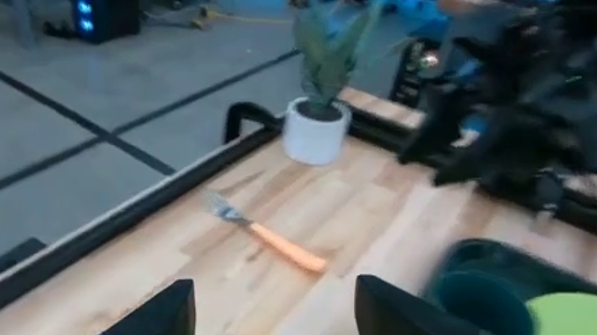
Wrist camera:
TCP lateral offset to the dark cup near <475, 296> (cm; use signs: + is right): +20.5
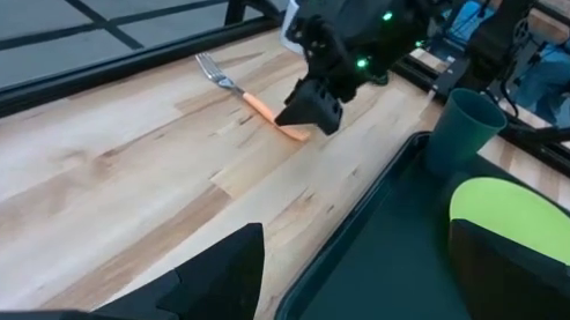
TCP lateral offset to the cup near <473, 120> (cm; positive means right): +17.8
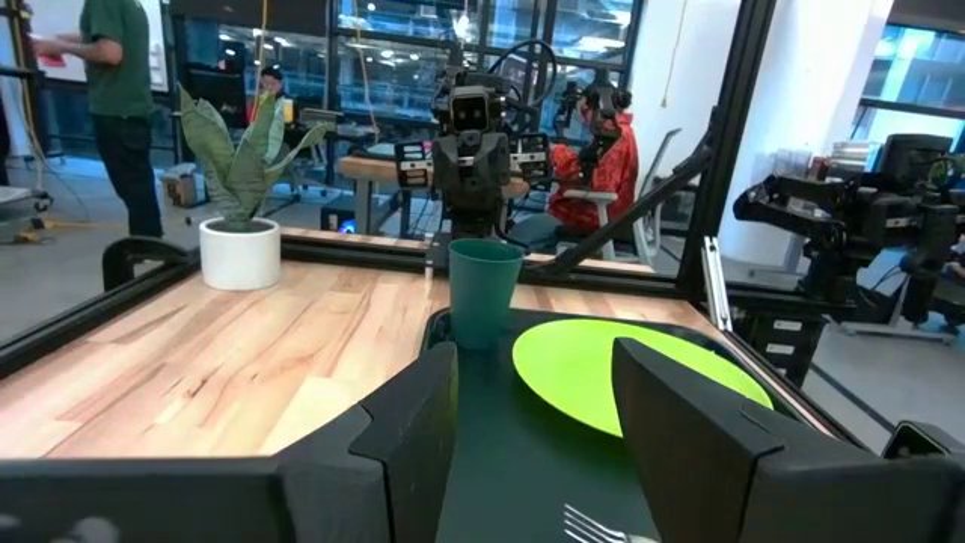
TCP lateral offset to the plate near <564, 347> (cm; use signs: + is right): +7.4
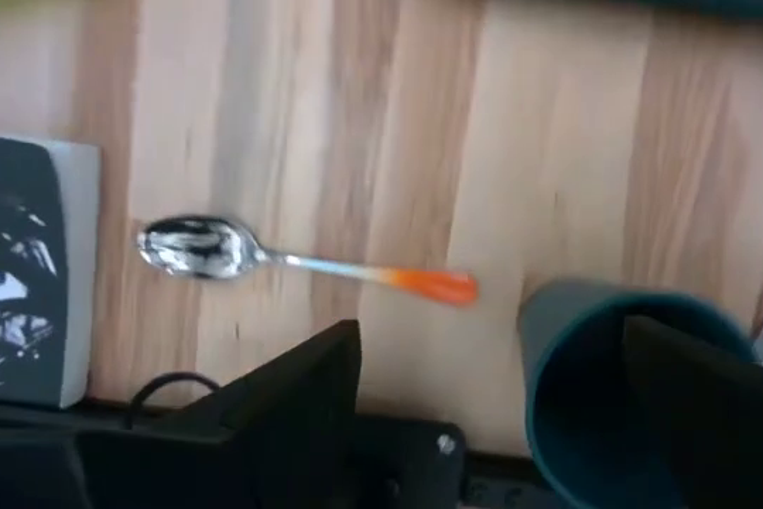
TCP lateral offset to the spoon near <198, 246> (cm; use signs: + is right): -14.2
